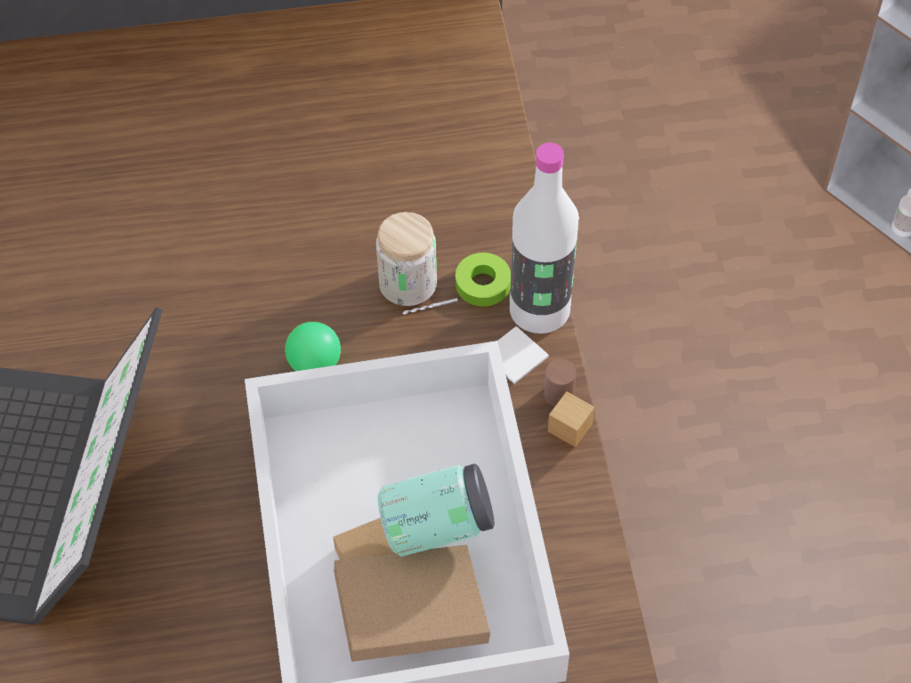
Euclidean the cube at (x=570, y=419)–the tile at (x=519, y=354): 0.13 metres
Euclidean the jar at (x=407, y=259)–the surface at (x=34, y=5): 0.70 metres
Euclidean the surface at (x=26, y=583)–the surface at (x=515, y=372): 0.62 metres
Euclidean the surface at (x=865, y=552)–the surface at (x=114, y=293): 1.44 metres
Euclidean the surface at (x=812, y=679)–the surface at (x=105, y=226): 1.39 metres
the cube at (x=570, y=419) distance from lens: 1.90 metres
